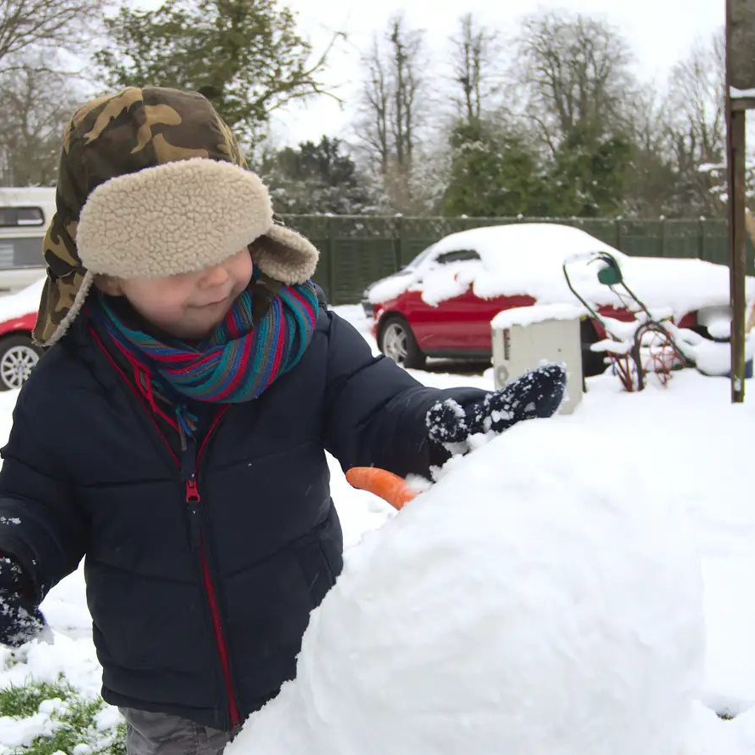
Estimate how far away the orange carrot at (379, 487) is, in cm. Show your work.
Edges: (349, 469), (411, 500)
Real size ≈ 8.3 cm
Size in pixels = √((411 − 349)² + (500 − 469)²) = 69 px
Focal length ≈ 940 px
Distance = focal length × real size ÷ size in pixels = 940 × 8.3 ÷ 69 = 113.1 cm
